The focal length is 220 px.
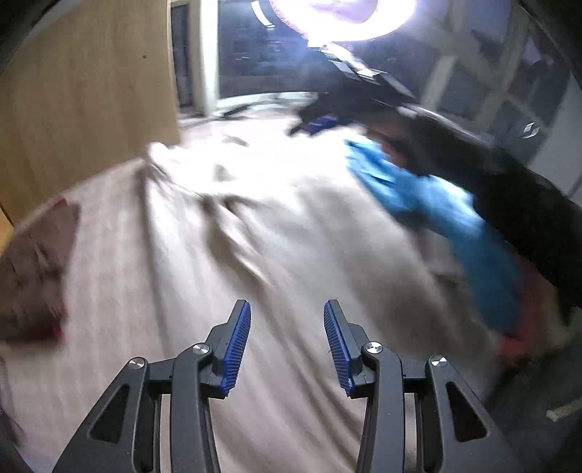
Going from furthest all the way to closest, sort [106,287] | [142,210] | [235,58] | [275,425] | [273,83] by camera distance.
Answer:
[273,83]
[235,58]
[142,210]
[106,287]
[275,425]

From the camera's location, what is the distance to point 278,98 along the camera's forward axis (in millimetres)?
533

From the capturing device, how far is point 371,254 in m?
0.275

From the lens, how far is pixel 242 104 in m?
0.494

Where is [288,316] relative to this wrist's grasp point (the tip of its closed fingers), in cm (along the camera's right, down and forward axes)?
(-0.1, 4.1, 9.1)

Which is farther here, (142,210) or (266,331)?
(142,210)

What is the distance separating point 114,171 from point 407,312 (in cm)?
55.2

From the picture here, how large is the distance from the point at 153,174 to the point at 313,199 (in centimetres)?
27.8

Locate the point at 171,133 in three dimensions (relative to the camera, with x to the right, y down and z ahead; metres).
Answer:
(-0.243, -0.227, 0.375)

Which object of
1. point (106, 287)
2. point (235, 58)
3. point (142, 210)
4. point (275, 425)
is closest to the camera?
point (275, 425)

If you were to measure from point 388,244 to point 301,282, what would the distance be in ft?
0.448

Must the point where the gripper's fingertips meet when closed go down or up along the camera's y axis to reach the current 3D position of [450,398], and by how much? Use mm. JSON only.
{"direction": "down", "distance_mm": 21}

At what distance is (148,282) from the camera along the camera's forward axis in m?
0.221

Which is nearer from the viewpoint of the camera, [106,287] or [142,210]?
[106,287]

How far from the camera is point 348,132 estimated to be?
458mm

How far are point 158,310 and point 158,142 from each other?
35.7 cm

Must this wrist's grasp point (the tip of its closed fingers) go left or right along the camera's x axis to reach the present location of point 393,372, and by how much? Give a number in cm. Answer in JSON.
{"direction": "right", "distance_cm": 3.7}

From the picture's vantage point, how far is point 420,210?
29.8 centimetres

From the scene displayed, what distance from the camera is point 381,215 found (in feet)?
1.038

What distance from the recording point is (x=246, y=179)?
1.084ft

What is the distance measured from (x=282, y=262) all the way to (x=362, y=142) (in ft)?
0.982

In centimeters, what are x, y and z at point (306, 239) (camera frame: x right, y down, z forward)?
(2.1, -0.5, 27.8)

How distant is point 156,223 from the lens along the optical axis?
0.878ft

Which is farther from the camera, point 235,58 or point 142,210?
point 235,58

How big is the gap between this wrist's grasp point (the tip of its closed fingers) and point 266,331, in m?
0.098

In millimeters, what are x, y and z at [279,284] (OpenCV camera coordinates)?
(-10, 44, 240)

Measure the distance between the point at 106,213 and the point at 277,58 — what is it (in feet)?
1.782
